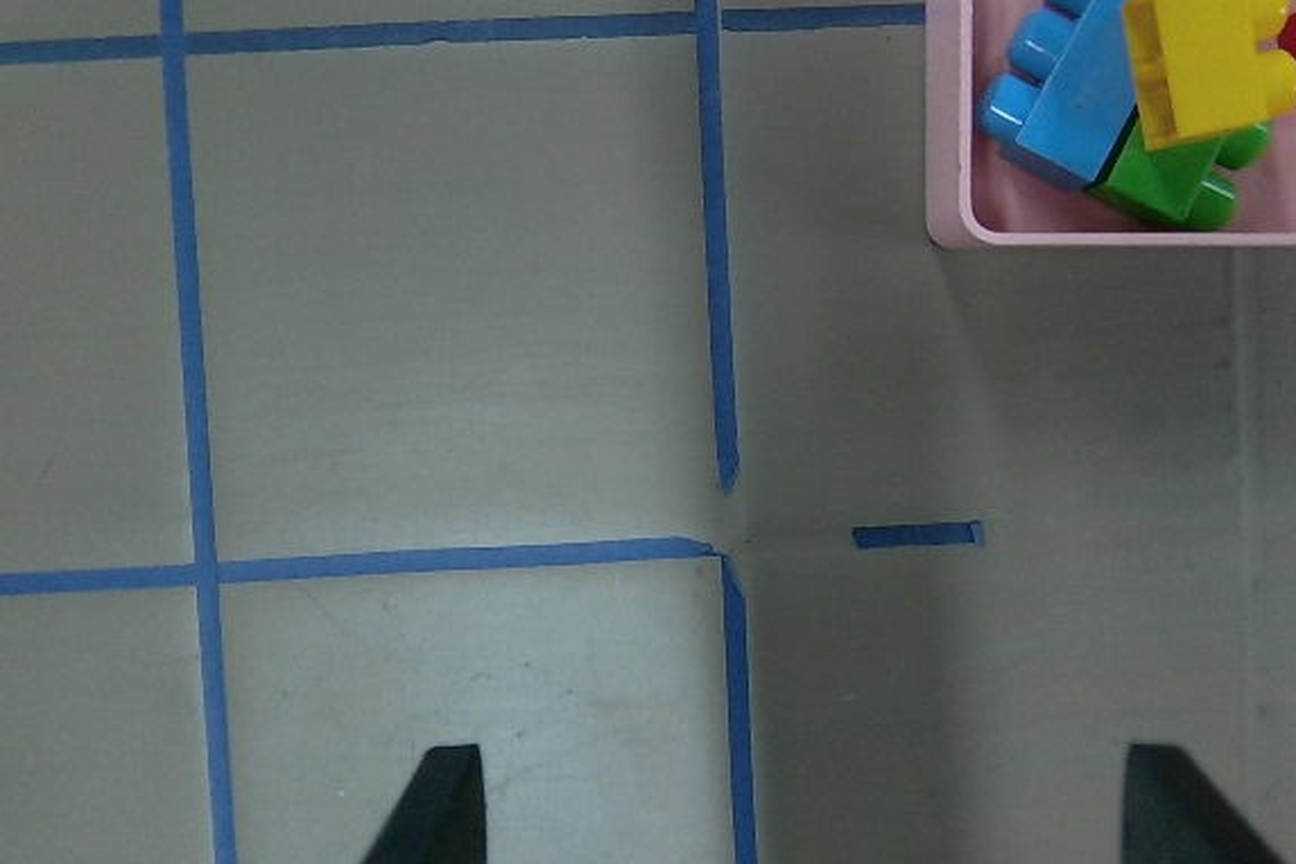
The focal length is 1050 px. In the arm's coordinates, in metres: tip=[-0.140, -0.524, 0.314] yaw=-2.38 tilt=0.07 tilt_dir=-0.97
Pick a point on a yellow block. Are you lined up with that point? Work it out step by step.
Yellow block: at (1199, 28)
Spot straight below the gripper: (750, 486)
Offset right in the picture ≈ 0.175 m
Offset up in the picture ≈ 0.187 m
Picture right, in the arm's axes = (cos(yaw), sin(yaw)) = (cos(-2.38), sin(-2.38)) = (-0.724, -0.690)
Picture up, in the arm's axes = (-sin(yaw), cos(yaw)) = (0.690, -0.724)
Move = offset right × picture right + offset up × picture up = 0.175 × (-0.724, -0.690) + 0.187 × (0.690, -0.724) = (0.002, -0.256) m
Target = tip + move = (-0.140, -0.524) + (0.002, -0.256) = (-0.138, -0.780) m
Length of the move = √(0.002² + (-0.256)²) = 0.256 m
Lined up (within 0.02 m)? 0.256 ≥ 0.02, so no
